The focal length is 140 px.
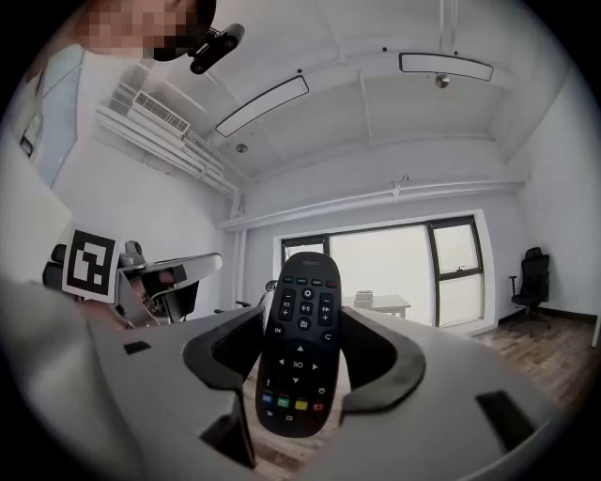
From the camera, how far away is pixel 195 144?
1744mm

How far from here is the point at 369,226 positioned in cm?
210.3

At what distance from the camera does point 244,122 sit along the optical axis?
1.32m

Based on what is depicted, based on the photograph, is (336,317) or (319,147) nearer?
(336,317)

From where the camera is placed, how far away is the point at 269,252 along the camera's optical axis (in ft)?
8.35

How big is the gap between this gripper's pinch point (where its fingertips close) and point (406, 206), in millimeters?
2271

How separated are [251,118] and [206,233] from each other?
2.09 meters

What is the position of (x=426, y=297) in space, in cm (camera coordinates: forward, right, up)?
(163.2, 188.5, -87.6)

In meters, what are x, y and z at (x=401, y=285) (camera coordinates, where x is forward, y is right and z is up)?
(1.842, 1.519, -0.699)

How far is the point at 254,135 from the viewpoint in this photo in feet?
6.59

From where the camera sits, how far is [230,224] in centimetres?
242.0

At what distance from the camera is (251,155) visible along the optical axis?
2.41 metres

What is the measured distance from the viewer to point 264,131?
1957 millimetres

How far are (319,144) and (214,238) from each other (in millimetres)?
2645

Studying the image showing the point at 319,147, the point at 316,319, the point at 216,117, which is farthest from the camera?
the point at 319,147

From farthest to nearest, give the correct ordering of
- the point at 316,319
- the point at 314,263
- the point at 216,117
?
the point at 216,117 → the point at 314,263 → the point at 316,319

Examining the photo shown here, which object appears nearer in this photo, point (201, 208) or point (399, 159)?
point (399, 159)

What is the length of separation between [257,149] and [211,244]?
2.00 meters

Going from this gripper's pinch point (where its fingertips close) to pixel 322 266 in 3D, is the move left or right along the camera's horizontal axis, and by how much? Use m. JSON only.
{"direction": "right", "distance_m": 0.024}

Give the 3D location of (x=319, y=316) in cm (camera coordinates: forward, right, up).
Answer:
(9.9, 1.4, -5.8)

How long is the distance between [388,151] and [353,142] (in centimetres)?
62.3

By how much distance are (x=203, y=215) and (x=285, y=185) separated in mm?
1661

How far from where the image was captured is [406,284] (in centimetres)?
181.4

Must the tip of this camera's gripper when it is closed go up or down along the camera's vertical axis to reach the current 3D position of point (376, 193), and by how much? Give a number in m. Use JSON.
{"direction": "up", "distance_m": 0.583}

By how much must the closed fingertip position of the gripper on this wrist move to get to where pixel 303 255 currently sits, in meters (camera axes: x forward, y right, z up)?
(0.015, 0.009, 0.039)

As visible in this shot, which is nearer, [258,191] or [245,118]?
[245,118]

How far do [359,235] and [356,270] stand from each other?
1.900ft
